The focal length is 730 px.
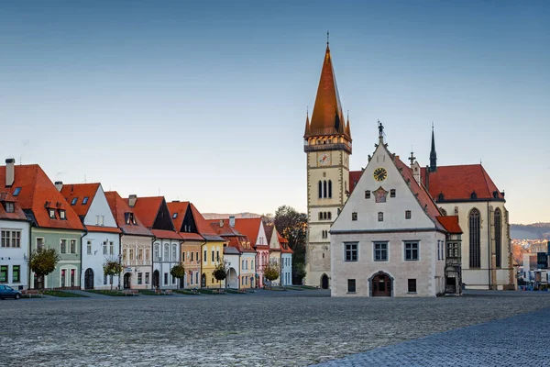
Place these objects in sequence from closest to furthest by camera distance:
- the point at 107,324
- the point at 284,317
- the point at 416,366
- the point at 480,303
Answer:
1. the point at 416,366
2. the point at 107,324
3. the point at 284,317
4. the point at 480,303

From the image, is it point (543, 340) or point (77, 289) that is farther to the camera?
point (77, 289)

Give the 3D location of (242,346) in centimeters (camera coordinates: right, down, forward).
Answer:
(-78, 391, 1758)

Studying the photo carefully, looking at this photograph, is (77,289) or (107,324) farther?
(77,289)

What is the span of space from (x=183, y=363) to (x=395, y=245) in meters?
50.0

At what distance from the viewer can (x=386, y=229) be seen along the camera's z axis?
63.2 meters

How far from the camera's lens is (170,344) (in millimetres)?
18031

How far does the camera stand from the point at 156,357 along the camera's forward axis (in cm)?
1540

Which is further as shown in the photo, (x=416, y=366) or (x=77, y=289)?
(x=77, y=289)

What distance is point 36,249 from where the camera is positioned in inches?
2378

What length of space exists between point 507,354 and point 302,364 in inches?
190

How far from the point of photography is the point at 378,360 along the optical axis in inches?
576

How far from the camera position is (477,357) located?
15234 millimetres

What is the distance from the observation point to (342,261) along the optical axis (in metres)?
64.3

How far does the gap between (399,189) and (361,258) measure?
6.82 metres

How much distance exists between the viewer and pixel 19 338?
762 inches

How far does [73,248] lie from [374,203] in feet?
89.4

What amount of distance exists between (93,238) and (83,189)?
529 centimetres

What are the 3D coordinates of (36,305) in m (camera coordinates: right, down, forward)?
(-12.48, 6.39, 38.22)

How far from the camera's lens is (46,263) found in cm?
5609

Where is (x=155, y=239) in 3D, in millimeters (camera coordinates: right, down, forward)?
(-12880, 6070, 78750)

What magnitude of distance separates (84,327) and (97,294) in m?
35.4

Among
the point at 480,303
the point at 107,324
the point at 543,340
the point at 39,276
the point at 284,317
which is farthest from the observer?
the point at 39,276
